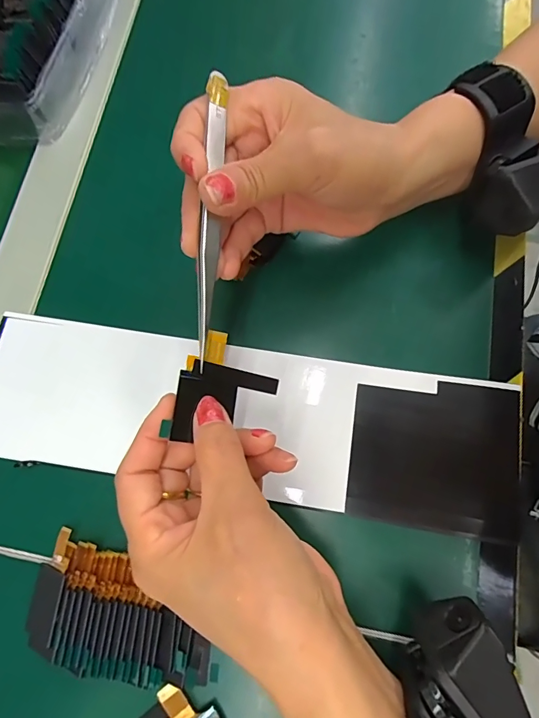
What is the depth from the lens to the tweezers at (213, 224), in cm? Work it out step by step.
Opposite edges: (218, 71), (201, 371)
Actual span across the line of sight: about 13.3 cm
Span in the image = sqrt((218 - 201)^2 + (371 - 71)^2) = 300 px
Focal length: about 420 px
Depth = focal length * actual span / span in the image = 420 * 13.3 / 300 = 18.6 cm
